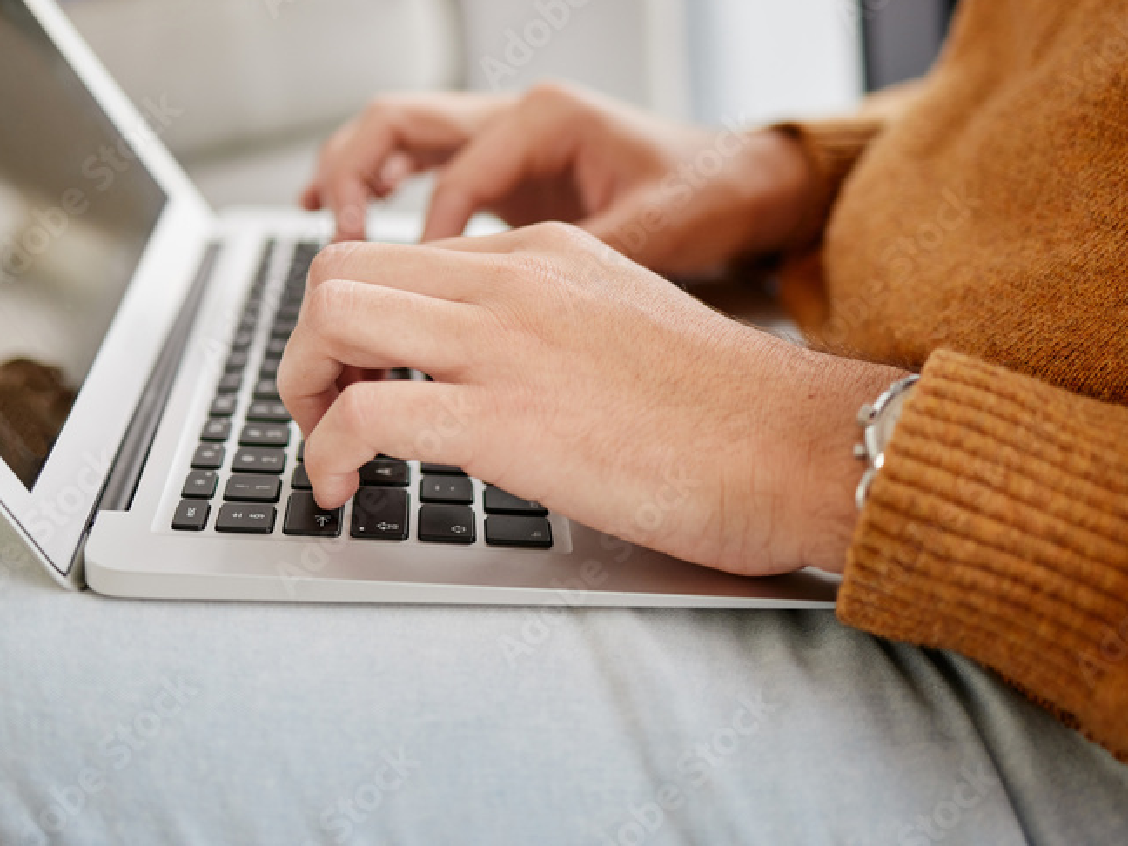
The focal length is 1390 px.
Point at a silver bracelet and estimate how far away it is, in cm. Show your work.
Location: (879, 432)
Opposite edges: (855, 509), (904, 375)
Apparent size = √((904 − 855)² + (509 − 375)²) = 143 px
Physical size ≈ 4.2 cm
Distance = focal length × physical size ÷ apparent size = 1390 × 4.2 ÷ 143 = 40.8 cm
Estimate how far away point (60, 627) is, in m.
0.422
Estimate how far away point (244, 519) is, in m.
0.451
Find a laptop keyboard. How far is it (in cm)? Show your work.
Location: (275, 462)
Opposite edges: (216, 392), (550, 545)
Apparent size = √((550 − 216)² + (545 − 392)²) = 367 px
Physical size ≈ 12.5 cm
Distance = focal length × physical size ÷ apparent size = 1390 × 12.5 ÷ 367 = 47.3 cm
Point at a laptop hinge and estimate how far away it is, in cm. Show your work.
Location: (155, 396)
Opposite edges: (89, 524), (218, 242)
Apparent size = √((218 − 89)² + (524 − 242)²) = 310 px
Physical size ≈ 11.7 cm
Distance = focal length × physical size ÷ apparent size = 1390 × 11.7 ÷ 310 = 52.5 cm
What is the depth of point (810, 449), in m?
0.419
